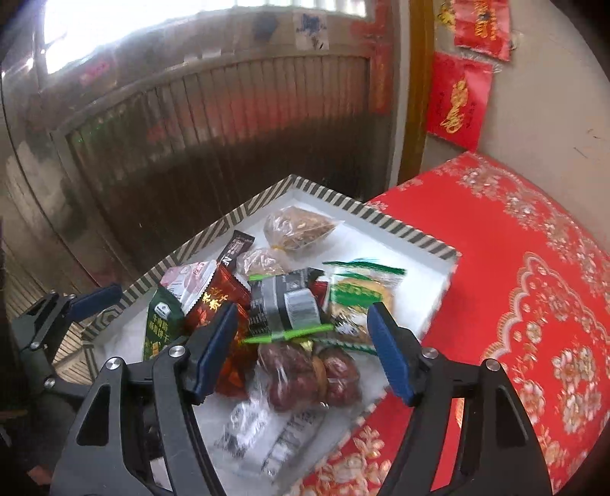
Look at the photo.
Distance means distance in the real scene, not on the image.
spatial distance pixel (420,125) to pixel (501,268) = 513mm.
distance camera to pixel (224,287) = 193mm.
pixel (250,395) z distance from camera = 140mm.
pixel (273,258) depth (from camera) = 206mm.
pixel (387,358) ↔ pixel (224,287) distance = 150mm.
